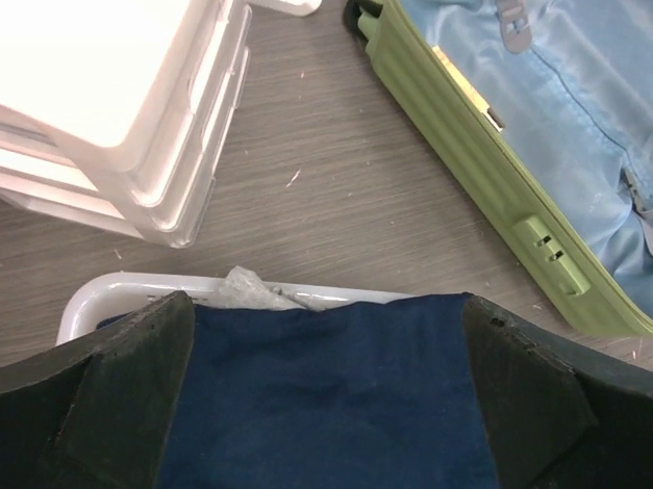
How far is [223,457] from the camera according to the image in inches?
11.39

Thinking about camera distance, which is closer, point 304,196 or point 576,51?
point 304,196

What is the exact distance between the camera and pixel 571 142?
523 millimetres

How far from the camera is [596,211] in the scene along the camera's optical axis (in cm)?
49.6

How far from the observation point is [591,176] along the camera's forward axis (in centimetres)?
51.5

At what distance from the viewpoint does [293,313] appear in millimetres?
324

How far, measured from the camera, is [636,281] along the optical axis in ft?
1.476

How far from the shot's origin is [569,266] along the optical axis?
390mm

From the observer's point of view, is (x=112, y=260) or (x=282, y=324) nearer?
(x=282, y=324)

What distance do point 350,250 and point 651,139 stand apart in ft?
1.305

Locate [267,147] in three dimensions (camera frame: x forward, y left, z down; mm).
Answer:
(478, 62, -103)

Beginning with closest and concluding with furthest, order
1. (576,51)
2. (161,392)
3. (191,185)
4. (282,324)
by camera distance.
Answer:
(161,392)
(282,324)
(191,185)
(576,51)

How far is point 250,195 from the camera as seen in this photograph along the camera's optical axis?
1.519 ft

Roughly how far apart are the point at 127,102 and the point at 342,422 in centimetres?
23.3

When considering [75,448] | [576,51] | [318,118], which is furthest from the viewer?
[576,51]

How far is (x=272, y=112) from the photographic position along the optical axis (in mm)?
487

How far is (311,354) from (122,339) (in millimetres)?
225

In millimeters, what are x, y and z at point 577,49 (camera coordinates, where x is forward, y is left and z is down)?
(549, -311, -242)

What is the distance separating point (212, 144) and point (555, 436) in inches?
15.34

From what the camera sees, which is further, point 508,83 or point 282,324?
point 508,83

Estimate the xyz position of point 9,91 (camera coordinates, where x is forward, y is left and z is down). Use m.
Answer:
(0.203, 0.142, -0.069)

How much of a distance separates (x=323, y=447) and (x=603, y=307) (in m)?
0.281

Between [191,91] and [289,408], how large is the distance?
223 mm
